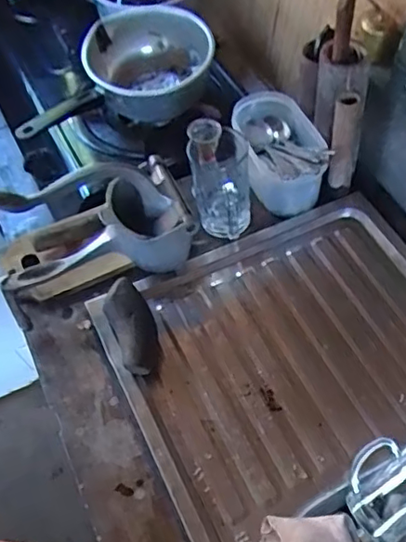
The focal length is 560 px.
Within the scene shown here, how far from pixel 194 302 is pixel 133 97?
35.4cm

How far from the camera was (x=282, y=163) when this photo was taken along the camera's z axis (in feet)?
2.46

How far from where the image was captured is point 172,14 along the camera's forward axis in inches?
38.21

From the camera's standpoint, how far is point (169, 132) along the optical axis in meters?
0.92

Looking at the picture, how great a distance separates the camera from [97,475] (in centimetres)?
58.1

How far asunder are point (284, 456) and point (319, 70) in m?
0.46

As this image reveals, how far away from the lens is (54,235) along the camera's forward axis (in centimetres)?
74.4

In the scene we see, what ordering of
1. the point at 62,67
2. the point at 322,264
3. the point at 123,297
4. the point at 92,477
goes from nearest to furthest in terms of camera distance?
the point at 92,477 < the point at 123,297 < the point at 322,264 < the point at 62,67

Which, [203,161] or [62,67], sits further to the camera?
[62,67]

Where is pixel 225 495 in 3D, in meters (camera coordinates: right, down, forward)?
(0.023, 0.231, 0.553)

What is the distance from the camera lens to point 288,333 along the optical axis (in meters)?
0.67

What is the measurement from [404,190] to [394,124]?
0.283 ft

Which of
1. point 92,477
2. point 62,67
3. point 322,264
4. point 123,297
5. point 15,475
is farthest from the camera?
point 15,475

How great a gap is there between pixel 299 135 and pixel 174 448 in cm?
46.6

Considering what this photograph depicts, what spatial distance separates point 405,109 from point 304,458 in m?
0.44

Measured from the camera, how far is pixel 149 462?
1.896 ft

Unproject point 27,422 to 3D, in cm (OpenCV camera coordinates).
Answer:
(-49.4, 42.9, 156.5)

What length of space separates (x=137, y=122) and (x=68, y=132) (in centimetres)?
11.6

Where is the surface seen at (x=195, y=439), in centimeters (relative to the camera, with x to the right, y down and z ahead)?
(-0.8, 18.4, 59.5)

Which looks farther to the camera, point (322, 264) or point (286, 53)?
point (286, 53)

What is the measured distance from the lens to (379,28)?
29.08 inches

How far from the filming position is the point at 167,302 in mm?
711

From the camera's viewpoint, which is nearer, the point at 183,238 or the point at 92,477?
the point at 92,477
